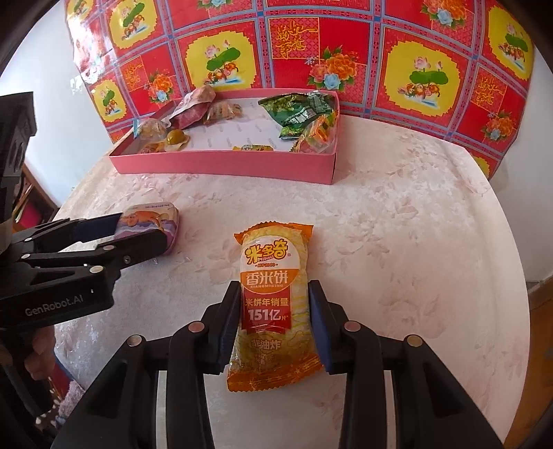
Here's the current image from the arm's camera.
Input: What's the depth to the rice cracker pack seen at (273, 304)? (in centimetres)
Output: 10.3 centimetres.
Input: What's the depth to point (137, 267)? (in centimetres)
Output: 14.3 centimetres.
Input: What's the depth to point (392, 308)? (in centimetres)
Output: 11.4 centimetres.
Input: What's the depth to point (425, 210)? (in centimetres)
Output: 15.3 centimetres.
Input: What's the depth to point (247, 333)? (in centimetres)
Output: 9.8 centimetres.
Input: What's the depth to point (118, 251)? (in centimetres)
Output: 9.4 centimetres.
